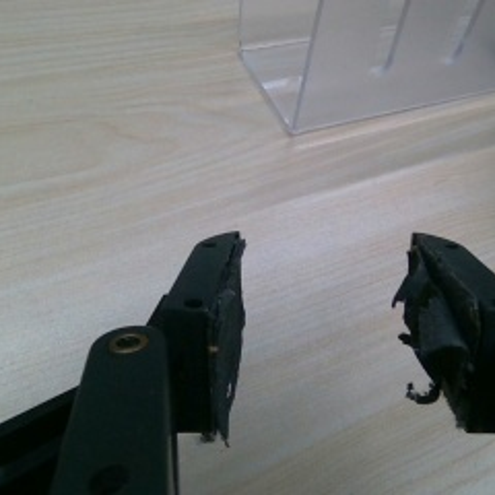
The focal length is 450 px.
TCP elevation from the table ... 4.6 cm
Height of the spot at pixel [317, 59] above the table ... 4.2 cm
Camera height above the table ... 14.3 cm
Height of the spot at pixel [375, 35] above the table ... 4.9 cm
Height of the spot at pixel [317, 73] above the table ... 3.5 cm
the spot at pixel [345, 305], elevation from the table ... 0.0 cm
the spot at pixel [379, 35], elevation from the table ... 4.8 cm
